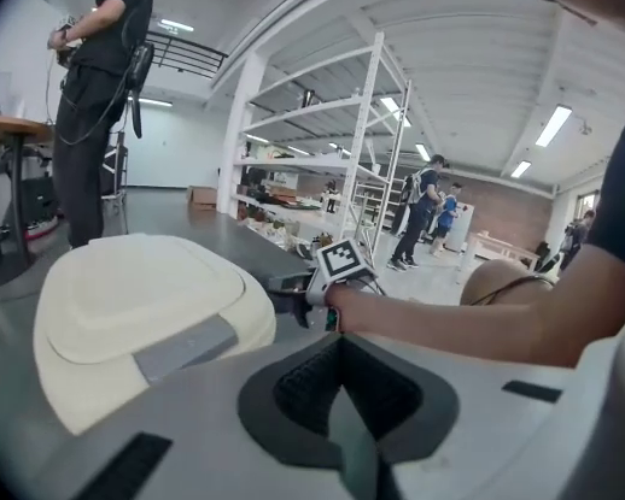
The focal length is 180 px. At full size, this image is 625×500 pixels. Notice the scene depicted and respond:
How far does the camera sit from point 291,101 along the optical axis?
181.2cm

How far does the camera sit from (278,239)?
6.745 feet

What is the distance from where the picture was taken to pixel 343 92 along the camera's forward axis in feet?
4.626

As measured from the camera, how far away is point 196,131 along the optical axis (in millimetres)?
4089

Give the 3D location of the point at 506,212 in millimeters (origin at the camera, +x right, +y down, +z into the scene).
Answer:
(5595, -1051, 3496)

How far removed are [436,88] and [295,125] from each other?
241.9 cm

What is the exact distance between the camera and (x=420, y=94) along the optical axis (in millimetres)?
2109

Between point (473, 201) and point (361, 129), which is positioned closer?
point (361, 129)

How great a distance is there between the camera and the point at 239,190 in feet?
7.418

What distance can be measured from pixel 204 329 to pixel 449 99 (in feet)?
12.685

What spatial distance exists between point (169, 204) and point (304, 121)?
2424 millimetres

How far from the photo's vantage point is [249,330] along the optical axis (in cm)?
13.9

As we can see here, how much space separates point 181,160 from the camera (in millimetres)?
4172

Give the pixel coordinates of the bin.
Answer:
(132, 310)

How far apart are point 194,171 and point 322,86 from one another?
4681 mm

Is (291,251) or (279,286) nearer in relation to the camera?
(279,286)

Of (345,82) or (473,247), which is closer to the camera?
(345,82)

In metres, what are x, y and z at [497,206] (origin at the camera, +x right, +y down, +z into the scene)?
(5.400, -1.248, 3.653)
